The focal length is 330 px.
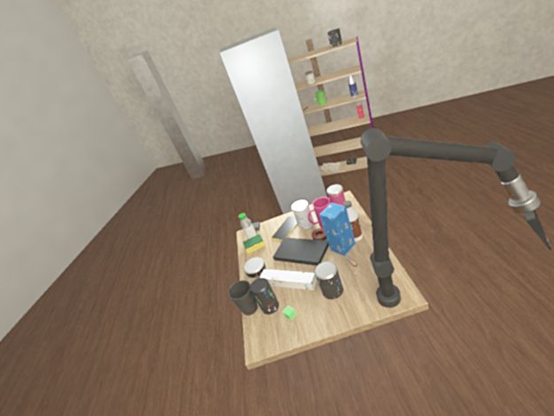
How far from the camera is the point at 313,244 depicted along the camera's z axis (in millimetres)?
1313

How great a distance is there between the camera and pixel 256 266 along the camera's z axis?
1.29 m

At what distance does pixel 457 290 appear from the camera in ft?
6.08

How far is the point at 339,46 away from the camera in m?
2.60

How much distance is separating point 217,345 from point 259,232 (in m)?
0.97

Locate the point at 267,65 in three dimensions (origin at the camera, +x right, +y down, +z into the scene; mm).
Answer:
(-61, -941, 2187)

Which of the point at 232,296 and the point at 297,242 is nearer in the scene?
the point at 232,296

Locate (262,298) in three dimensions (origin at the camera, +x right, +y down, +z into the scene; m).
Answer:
(-0.048, 0.298, 1.081)

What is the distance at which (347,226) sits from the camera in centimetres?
120.9

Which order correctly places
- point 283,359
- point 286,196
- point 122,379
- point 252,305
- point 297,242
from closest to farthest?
point 252,305, point 297,242, point 283,359, point 122,379, point 286,196

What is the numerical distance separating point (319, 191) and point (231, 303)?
1136mm

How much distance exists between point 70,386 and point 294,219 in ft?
6.44

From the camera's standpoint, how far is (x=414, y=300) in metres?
1.00

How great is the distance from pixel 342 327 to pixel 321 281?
0.486 ft

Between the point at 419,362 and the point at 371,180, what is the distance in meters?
1.26

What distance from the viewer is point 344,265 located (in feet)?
3.95

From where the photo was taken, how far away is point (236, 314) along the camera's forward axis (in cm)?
223.0

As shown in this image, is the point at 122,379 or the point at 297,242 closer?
the point at 297,242

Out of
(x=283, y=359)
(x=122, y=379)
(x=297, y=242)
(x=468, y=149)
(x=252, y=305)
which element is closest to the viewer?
(x=468, y=149)

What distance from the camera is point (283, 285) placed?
3.954ft

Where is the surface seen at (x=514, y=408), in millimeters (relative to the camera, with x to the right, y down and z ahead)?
(971, 820, 1355)

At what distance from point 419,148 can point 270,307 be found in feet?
2.25

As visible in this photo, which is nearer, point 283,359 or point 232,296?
point 232,296
